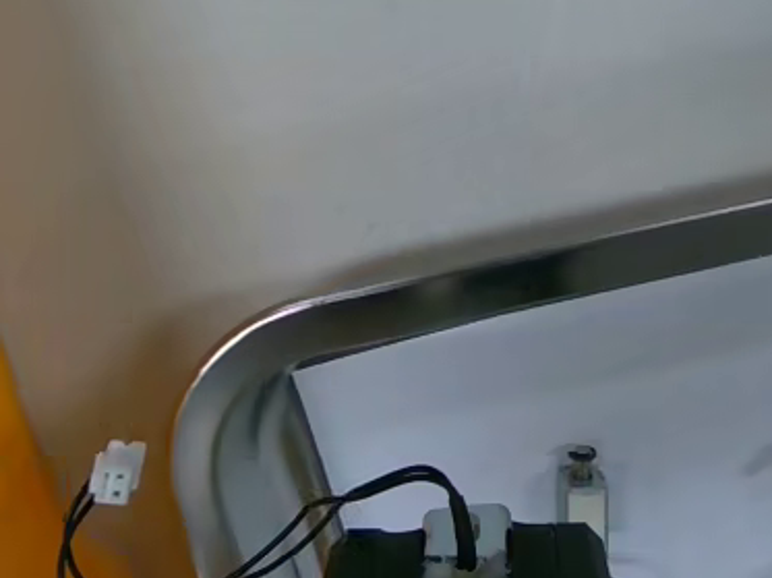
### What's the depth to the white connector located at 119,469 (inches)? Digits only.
7.4

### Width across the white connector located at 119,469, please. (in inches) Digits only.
0.4

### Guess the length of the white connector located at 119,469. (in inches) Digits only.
0.6

